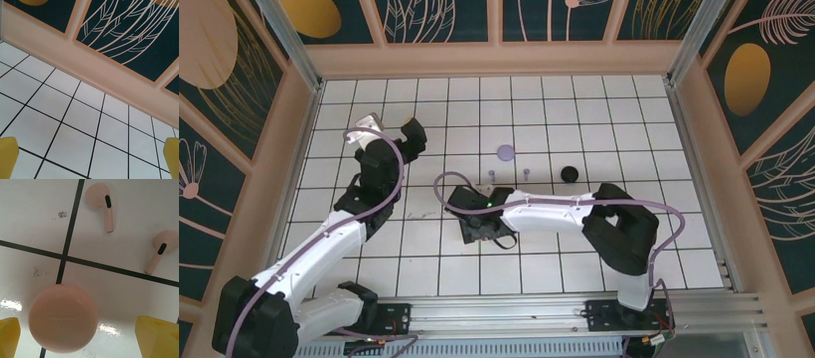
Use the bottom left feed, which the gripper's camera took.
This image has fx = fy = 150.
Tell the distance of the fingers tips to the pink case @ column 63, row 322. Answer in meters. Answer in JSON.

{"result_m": 0.011}

